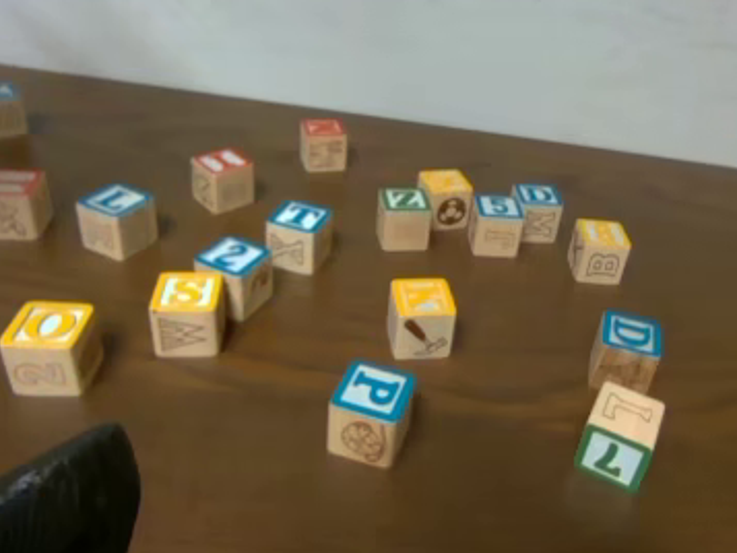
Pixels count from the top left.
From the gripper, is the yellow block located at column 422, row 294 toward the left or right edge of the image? Left.
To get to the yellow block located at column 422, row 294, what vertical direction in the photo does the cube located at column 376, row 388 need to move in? Up.
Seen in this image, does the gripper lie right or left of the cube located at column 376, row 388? Right.
